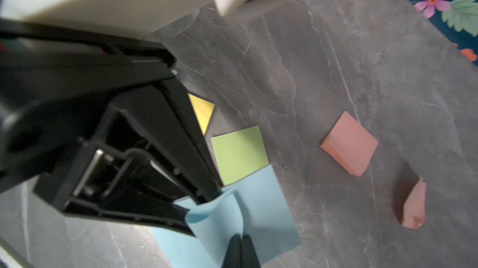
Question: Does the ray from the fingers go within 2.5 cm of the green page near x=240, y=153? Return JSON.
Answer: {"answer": false}

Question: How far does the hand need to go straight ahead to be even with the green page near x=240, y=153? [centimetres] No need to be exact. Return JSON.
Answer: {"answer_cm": 18}

